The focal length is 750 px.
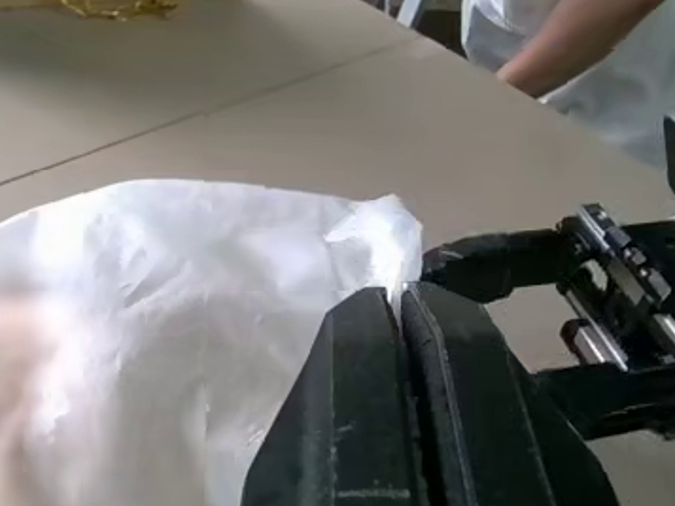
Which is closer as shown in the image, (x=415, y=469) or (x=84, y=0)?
(x=415, y=469)

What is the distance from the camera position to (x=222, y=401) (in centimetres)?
11.8

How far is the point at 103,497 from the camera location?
0.440 ft

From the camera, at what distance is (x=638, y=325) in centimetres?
22.6

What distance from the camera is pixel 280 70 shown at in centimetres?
48.6

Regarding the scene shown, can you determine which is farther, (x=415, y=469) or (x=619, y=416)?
(x=619, y=416)

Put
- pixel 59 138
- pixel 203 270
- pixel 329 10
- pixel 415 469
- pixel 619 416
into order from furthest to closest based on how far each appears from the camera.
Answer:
pixel 329 10 > pixel 59 138 > pixel 619 416 > pixel 203 270 > pixel 415 469

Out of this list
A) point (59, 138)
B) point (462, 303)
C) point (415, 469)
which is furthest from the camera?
point (59, 138)

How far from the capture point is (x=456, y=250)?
234 millimetres

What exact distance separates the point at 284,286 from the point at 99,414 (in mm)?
43

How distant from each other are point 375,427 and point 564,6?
1010 mm

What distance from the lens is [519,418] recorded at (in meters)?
0.068

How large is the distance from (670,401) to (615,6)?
0.856 m

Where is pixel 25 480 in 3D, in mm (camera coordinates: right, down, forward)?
(-60, 44, 142)

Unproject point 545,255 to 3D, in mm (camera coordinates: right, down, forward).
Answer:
(68, 1, 245)

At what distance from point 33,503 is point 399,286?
8.9 cm

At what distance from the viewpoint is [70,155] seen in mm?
313

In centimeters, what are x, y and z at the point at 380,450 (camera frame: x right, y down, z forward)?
(0.4, 1.7, 6.3)

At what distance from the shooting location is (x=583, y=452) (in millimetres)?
66

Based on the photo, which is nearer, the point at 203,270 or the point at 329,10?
the point at 203,270

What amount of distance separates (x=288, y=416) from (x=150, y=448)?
0.066 meters

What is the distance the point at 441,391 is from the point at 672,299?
0.172m

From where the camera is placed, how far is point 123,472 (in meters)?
0.131
